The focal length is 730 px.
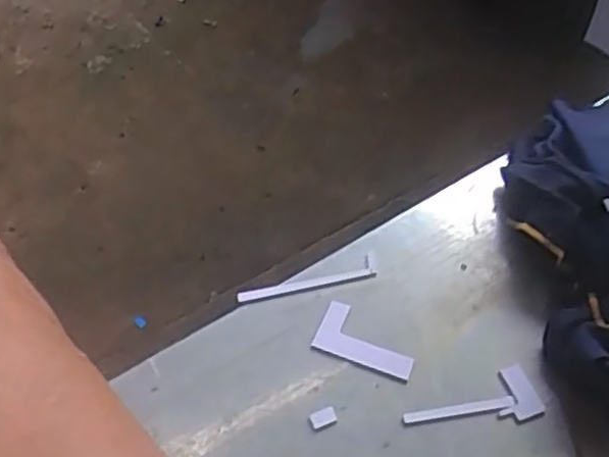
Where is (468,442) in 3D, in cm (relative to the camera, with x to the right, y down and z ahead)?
(12.4, 16.2, 55.6)

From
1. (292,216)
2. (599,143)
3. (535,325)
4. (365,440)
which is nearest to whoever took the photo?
(365,440)

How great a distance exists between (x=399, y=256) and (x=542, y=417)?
0.184 m

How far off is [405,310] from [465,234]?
9.9 cm

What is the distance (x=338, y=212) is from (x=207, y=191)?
0.349m

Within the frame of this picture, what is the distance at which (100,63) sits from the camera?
2106mm

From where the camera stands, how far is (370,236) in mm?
672

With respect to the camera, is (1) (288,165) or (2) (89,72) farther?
(2) (89,72)

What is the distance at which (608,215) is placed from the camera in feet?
1.966

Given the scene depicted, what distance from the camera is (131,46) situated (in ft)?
7.066

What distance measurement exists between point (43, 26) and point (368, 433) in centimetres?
206.0

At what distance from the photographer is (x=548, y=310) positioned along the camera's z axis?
614mm

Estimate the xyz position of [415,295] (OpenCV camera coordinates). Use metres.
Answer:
(0.097, 0.058, 0.642)

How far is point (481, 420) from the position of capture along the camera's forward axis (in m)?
0.566

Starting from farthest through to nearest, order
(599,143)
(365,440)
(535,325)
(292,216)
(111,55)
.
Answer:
(111,55) > (292,216) > (599,143) > (535,325) > (365,440)

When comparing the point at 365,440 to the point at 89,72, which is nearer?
the point at 365,440

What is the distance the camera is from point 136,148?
190.7 centimetres

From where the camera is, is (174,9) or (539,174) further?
(174,9)

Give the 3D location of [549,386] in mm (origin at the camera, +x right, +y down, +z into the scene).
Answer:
(192, 124, 577)

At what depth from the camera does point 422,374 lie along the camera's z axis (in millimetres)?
586

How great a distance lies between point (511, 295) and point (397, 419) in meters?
0.157

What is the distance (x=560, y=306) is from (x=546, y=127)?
0.207 meters

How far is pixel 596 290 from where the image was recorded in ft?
1.960
